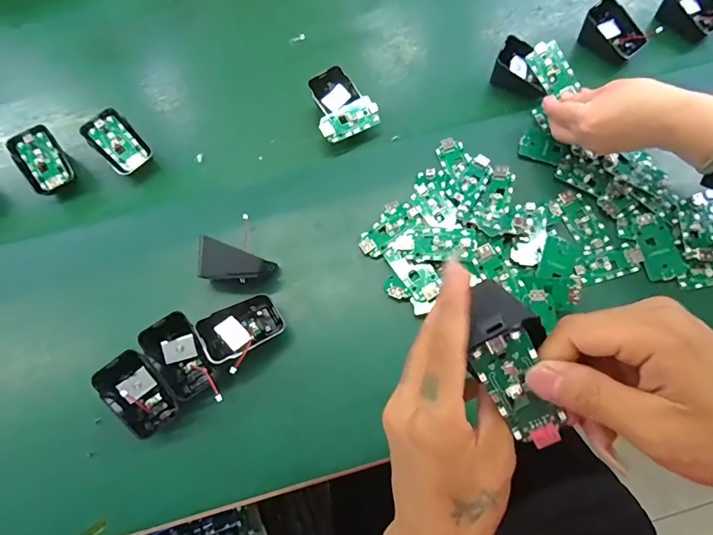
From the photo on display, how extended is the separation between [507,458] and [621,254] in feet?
0.93

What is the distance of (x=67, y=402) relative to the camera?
0.41 meters

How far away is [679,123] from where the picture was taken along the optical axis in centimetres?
36.4

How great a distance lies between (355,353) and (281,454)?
10.7 cm

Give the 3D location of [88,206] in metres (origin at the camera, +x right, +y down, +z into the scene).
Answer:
(-0.288, -0.066, 0.501)

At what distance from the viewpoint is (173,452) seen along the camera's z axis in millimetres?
395

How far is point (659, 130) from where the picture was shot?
0.37 metres

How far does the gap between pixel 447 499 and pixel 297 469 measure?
206mm

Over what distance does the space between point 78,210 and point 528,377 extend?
19.13 inches

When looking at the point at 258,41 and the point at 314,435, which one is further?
the point at 258,41

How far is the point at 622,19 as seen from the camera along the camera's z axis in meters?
0.51

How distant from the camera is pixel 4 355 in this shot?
0.43 metres

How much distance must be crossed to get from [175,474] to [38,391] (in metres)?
0.14

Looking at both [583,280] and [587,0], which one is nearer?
[583,280]

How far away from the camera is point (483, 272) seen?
0.41m

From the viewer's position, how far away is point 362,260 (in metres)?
0.44

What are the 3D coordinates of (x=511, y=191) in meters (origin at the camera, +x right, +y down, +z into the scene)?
(0.154, -0.076, 0.448)

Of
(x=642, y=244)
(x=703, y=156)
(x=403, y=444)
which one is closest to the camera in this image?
(x=403, y=444)

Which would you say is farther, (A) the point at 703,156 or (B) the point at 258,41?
(B) the point at 258,41

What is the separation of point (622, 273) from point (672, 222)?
7.2cm

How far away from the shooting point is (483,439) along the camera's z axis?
23.6 cm

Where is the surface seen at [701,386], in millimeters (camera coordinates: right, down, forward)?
(147, 51, 191)

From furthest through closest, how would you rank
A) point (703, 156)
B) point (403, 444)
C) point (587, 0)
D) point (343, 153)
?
point (587, 0), point (343, 153), point (703, 156), point (403, 444)
